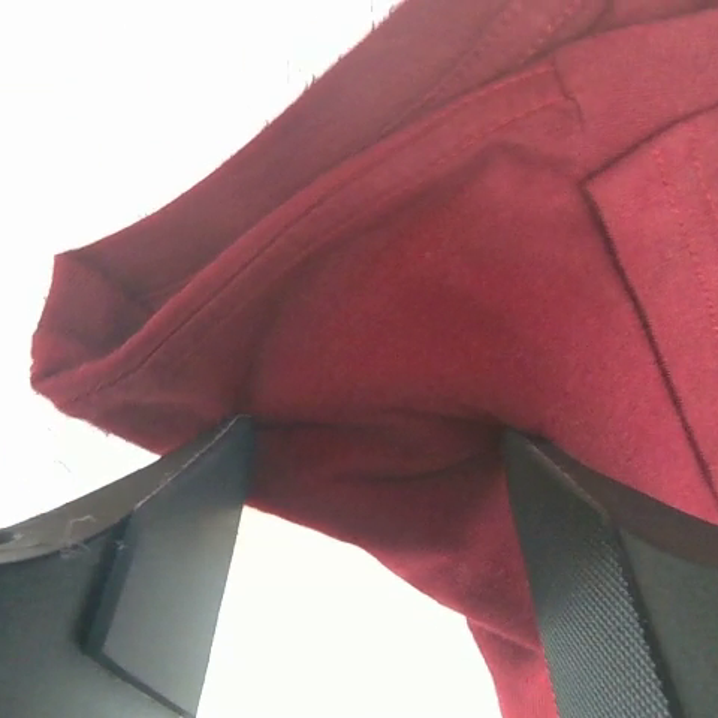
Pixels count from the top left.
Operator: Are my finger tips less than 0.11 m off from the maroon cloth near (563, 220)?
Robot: Yes.
